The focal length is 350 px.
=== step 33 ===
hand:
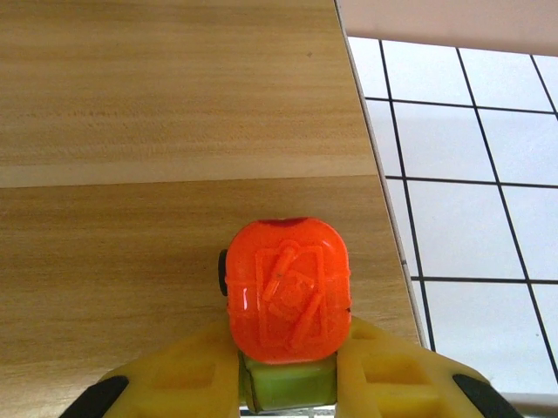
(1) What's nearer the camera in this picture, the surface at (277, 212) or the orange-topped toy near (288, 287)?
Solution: the orange-topped toy near (288, 287)
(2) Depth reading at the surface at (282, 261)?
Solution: 6.2 centimeters
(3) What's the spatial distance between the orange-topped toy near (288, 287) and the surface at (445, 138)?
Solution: 36.2 centimeters
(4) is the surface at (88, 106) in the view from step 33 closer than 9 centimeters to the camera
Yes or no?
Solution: no
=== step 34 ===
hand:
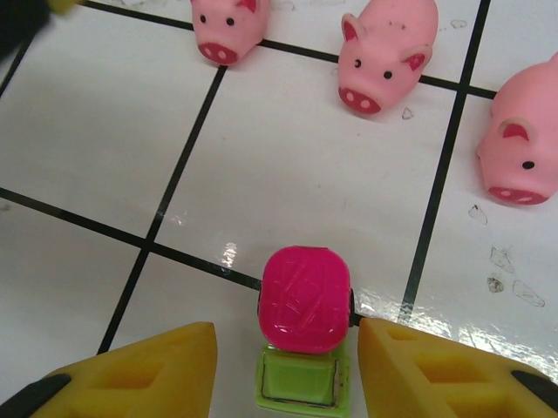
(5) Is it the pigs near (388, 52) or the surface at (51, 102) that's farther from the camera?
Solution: the surface at (51, 102)
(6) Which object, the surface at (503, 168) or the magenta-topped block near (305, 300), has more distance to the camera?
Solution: the surface at (503, 168)
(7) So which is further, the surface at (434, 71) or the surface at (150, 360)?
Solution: the surface at (434, 71)
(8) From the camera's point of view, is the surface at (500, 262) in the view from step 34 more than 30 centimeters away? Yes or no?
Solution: no
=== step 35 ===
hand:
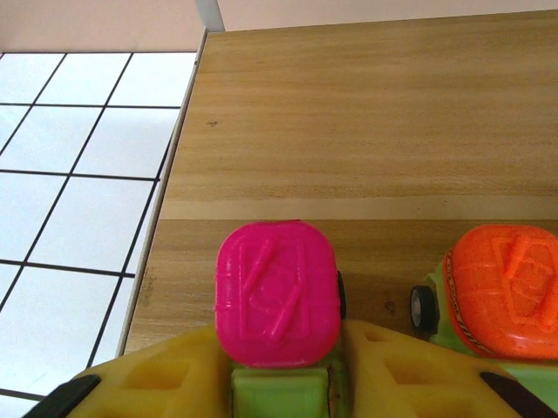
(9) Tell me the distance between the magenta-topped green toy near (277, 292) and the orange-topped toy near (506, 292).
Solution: 4.8 centimeters
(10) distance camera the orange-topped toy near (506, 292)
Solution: 7.1 centimeters
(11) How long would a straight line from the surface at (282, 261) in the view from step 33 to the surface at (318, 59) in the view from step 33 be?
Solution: 13.8 centimeters
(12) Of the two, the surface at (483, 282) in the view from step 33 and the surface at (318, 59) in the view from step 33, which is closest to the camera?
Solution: the surface at (318, 59) in the view from step 33
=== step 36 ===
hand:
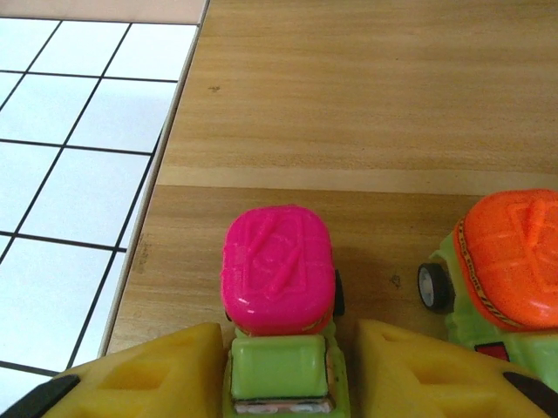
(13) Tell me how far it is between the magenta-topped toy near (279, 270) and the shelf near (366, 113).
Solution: 8.6 centimeters
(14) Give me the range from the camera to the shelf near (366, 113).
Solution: 13.3 centimeters
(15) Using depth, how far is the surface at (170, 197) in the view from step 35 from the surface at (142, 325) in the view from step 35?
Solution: 4.9 centimeters
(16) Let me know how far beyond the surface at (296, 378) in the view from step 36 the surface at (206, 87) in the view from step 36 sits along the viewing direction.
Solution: 8.0 centimeters
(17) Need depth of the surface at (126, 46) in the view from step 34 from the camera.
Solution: 16.0 centimeters
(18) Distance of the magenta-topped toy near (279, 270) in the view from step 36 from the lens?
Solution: 7.1 centimeters
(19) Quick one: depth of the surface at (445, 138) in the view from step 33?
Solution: 36.5 centimeters
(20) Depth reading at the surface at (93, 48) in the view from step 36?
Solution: 42.0 centimeters
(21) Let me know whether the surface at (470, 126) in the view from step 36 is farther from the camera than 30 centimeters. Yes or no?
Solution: no
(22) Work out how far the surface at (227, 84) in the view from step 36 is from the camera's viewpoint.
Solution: 14.6 centimeters
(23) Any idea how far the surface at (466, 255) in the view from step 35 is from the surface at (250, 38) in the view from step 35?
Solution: 15.6 centimeters
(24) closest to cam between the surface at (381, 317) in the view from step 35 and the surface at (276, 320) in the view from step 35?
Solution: the surface at (276, 320) in the view from step 35
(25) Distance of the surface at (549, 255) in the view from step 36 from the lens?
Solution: 6.7 centimeters
